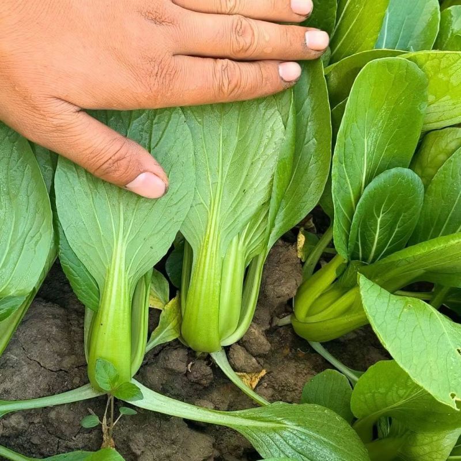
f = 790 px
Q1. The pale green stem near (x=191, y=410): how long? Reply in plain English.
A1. It's about 7.5 centimeters long.

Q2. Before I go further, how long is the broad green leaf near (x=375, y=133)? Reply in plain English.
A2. I'd say 9.8 centimeters.

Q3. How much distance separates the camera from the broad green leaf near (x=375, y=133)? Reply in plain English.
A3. Maybe 39.2 centimeters.

